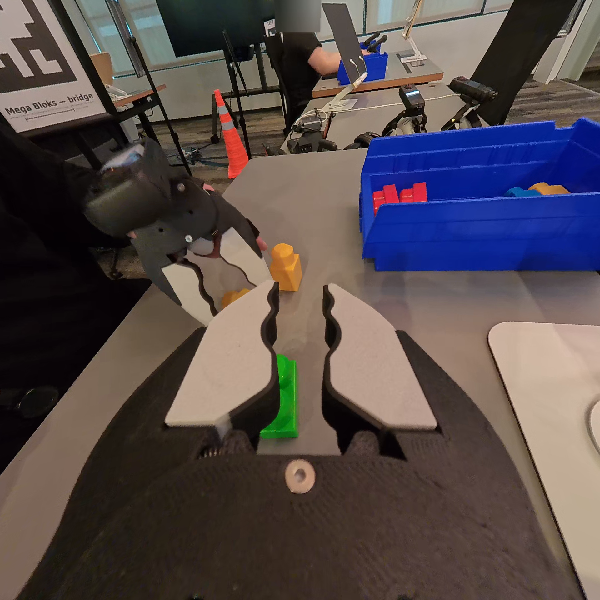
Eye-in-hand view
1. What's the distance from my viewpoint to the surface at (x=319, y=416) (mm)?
I'd estimate 224 mm.
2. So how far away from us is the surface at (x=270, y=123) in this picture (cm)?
Close to 397.5 cm.
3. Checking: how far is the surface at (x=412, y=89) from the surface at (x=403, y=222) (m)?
~0.738 m
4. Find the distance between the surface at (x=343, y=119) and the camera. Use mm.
1181 mm.
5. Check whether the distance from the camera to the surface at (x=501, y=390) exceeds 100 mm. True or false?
True.
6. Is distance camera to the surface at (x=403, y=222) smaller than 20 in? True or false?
True.
